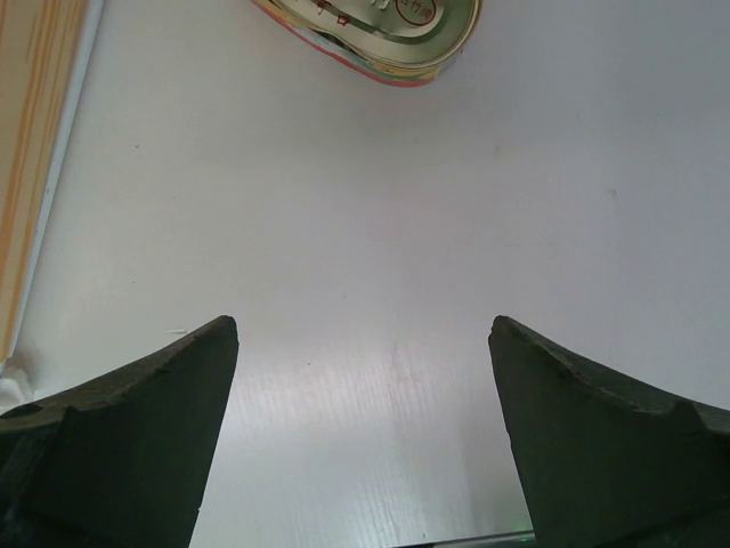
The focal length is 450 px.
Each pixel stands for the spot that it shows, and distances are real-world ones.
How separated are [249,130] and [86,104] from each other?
0.311 ft

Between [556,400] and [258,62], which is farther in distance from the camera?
[258,62]

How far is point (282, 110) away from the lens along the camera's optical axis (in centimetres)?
25.1

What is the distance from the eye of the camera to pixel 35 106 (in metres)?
0.227

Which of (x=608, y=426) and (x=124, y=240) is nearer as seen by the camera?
(x=608, y=426)

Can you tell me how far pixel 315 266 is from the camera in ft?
0.877

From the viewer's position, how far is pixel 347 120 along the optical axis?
0.251m

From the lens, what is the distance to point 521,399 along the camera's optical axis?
120mm

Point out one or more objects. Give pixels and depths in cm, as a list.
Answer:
- tin [376,25]: 20.5 cm

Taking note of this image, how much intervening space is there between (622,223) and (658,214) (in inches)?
0.83

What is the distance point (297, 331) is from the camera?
0.275 metres

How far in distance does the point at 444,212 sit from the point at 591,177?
86 mm

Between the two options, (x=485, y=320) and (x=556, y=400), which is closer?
(x=556, y=400)

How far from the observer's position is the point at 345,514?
29.9 centimetres

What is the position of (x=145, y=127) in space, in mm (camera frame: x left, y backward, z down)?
(128, -254, -84)

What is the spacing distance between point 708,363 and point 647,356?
38 millimetres

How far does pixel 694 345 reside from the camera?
270mm

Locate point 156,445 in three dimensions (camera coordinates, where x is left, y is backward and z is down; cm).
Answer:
(4.4, -9.1, 3.5)
